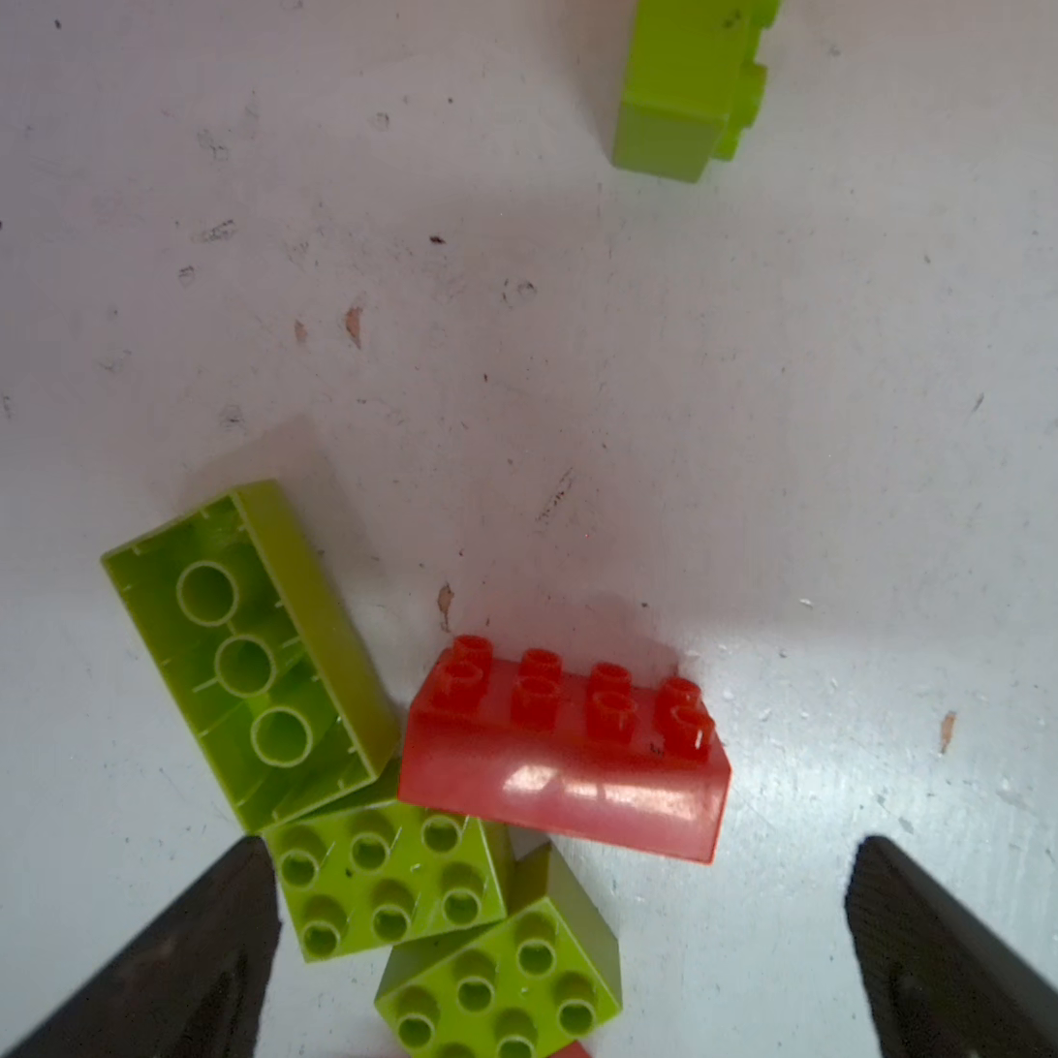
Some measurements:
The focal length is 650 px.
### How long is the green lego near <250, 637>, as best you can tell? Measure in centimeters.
I make the green lego near <250, 637> about 6 cm.

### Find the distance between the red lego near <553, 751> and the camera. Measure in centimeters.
Its depth is about 13 cm.

